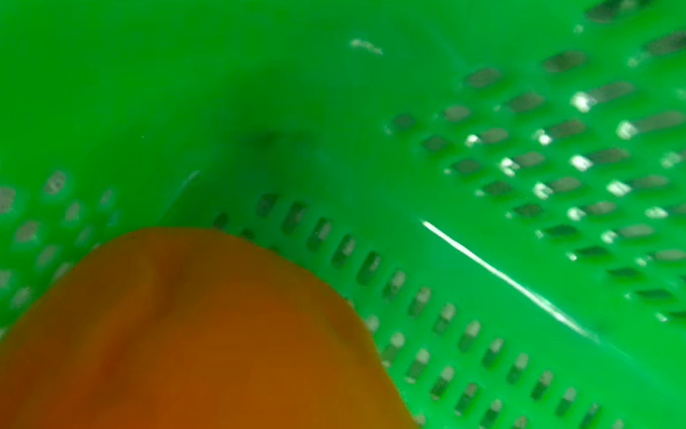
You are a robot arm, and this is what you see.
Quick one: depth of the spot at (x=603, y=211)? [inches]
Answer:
4.6 inches
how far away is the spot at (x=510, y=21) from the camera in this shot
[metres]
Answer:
0.076 metres
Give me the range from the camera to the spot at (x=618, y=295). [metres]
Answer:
0.145 metres
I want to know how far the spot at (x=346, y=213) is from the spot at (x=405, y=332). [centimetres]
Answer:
2.9 centimetres
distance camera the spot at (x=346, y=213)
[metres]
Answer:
0.131 metres
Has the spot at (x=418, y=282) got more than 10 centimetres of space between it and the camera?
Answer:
Yes
